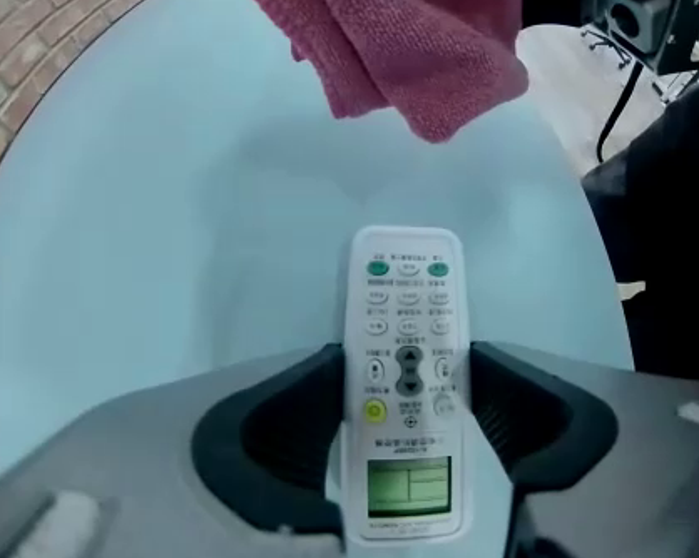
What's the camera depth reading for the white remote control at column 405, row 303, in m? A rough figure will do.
Close to 0.08 meters.
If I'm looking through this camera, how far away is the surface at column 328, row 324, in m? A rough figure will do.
Looks like 0.11 meters.
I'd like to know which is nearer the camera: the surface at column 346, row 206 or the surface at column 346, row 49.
The surface at column 346, row 49 is closer.
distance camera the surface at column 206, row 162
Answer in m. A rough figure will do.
It's roughly 0.14 meters from the lens.
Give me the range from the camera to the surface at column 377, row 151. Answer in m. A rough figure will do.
Estimated at 0.13 meters.
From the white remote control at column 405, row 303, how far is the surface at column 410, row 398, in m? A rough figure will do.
About 0.03 meters apart.
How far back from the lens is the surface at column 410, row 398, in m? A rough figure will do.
It's about 0.07 meters away.
